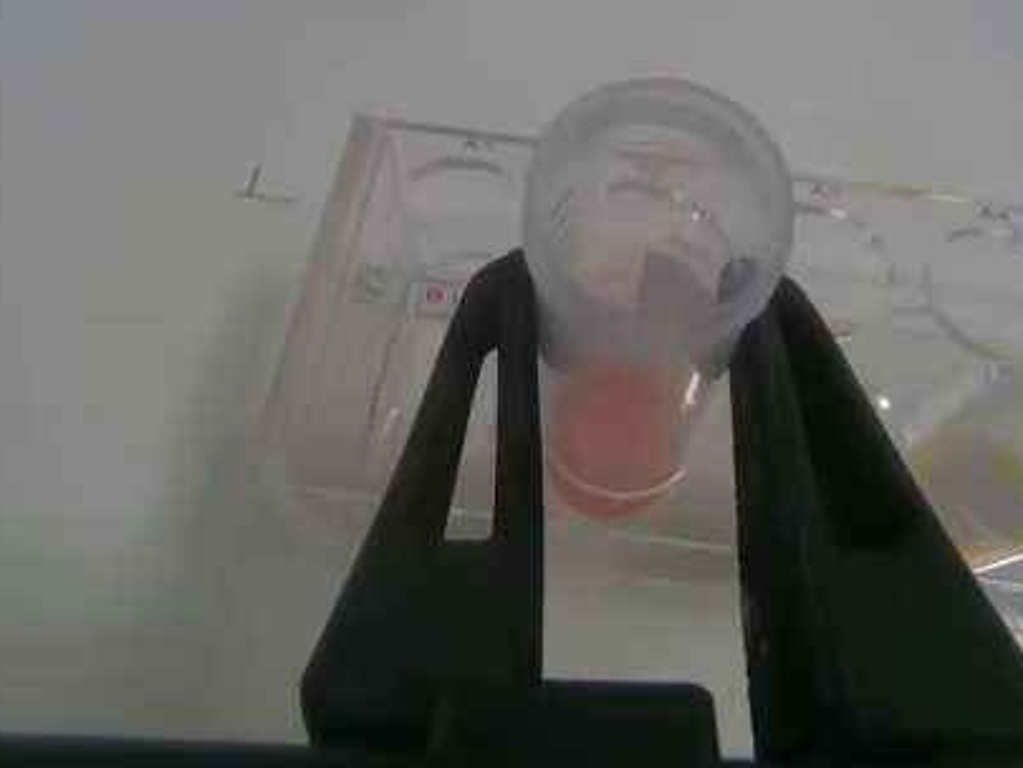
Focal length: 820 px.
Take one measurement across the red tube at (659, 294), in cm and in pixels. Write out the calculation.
Real size ≈ 3.0 cm
Opposite edges: (538, 306), (777, 284)
Size in pixels = √((777 - 538)² + (306 - 284)²) = 240 px
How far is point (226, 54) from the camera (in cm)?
28.1
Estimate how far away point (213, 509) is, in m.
0.21
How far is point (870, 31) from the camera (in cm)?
29.4
